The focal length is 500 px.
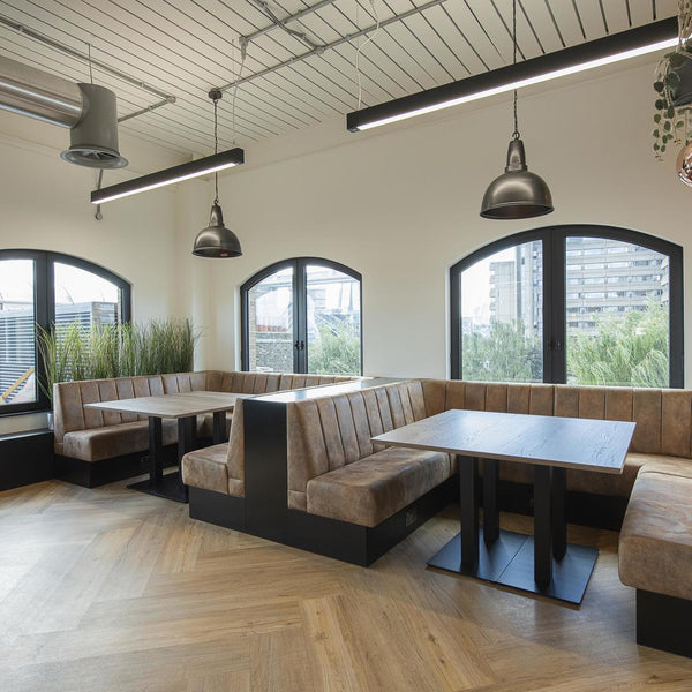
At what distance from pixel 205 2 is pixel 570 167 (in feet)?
10.2

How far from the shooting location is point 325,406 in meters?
3.31

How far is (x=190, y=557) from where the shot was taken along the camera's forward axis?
3.07m

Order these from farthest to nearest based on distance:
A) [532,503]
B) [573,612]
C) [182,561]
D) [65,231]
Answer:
[65,231] → [532,503] → [182,561] → [573,612]

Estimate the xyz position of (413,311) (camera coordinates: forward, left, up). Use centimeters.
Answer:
(504, -68, 35)

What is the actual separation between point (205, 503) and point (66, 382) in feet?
7.29

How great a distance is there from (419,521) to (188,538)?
1587 mm

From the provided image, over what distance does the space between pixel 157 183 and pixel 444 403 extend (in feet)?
10.9

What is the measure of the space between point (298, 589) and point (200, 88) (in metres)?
4.40

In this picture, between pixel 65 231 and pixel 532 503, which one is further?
pixel 65 231

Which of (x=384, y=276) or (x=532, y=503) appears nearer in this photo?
(x=532, y=503)

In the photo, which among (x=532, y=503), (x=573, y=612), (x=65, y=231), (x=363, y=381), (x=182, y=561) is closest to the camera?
(x=573, y=612)

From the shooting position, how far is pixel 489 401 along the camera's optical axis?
167 inches

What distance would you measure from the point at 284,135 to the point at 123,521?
14.7ft

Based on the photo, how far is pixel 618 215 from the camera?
159 inches

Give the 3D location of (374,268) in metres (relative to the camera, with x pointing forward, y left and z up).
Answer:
(5.27, -0.30, 0.83)

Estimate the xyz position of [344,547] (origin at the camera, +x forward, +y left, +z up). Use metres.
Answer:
(2.99, 0.01, -1.21)

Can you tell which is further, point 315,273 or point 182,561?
point 315,273

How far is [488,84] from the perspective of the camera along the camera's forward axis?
282cm

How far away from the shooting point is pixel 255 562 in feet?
9.84

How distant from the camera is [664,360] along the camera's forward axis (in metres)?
4.00

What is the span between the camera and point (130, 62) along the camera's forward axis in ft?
13.9

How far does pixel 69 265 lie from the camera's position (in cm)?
555
